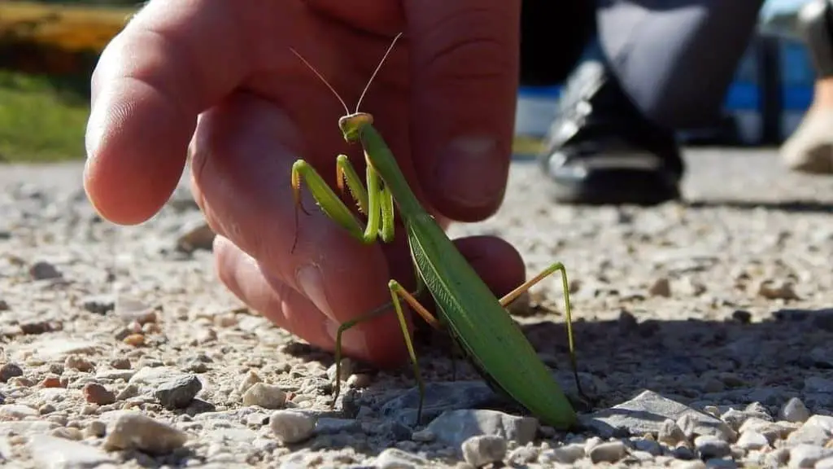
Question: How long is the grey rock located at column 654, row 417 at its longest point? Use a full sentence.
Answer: The overall length of the grey rock located at column 654, row 417 works out to 27mm.

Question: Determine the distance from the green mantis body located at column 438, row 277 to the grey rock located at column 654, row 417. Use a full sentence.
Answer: The 3D distance between the green mantis body located at column 438, row 277 and the grey rock located at column 654, row 417 comes to 46mm.

